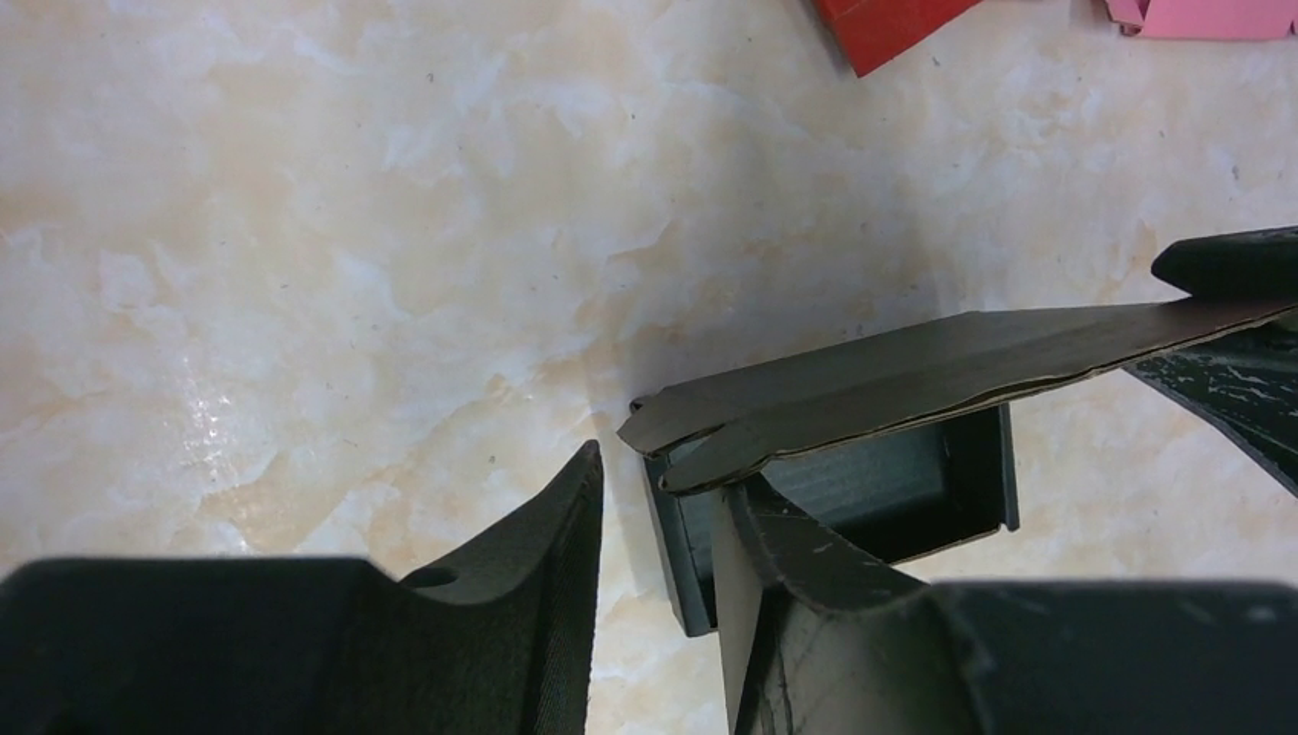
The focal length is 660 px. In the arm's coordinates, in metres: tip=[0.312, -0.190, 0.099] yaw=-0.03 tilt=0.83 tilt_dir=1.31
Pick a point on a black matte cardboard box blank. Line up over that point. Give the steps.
Black matte cardboard box blank: pixel (867, 420)
Where the gripper would land: (600, 406)
Gap right in the image: about 0.033 m
Gap up in the image: about 0.012 m (measured in the arm's xy plane; from this camera angle, the point appears below the landing spot)
Image right, in the arm's axes = (cos(yaw), sin(yaw)) = (cos(-0.03), sin(-0.03)) = (1.000, -0.030)
Image up, in the arm's axes = (-sin(yaw), cos(yaw)) = (0.030, 1.000)
Move = gap right * image right + gap up * image up = 0.033 * (1.000, -0.030) + 0.012 * (0.030, 1.000) = (0.033, 0.011) m
New position = tip + move = (0.312, -0.190) + (0.033, 0.011) = (0.345, -0.179) m
Distance to move = sqrt(0.033^2 + 0.011^2) = 0.035 m
Lined up before moving (within 0.02 m)? 0.035 >= 0.02, so no
